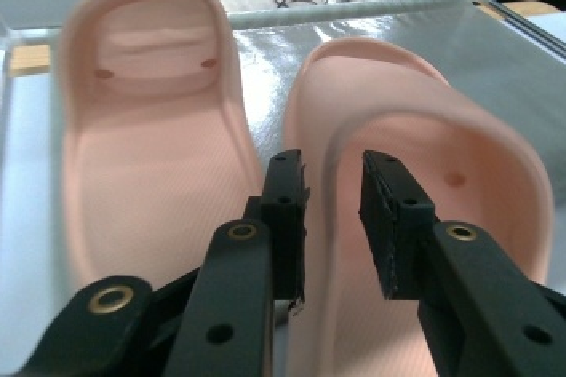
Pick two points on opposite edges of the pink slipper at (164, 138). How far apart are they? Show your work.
Real size ~ 8.7 cm
Edge pixels: (64, 142), (251, 135)
Size in the image = sqrt((251 - 64)**2 + (142 - 135)**2) = 187 px
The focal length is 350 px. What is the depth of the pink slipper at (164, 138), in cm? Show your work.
Depth = focal length * real size / size in the image = 350 * 8.7 / 187 = 16.3 cm
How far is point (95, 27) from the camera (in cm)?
18.1
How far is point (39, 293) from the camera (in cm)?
14.8
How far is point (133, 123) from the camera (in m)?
0.178
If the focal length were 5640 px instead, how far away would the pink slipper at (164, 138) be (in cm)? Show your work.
Depth = focal length * real size / size in the image = 5640 * 8.7 / 187 = 262.4 cm
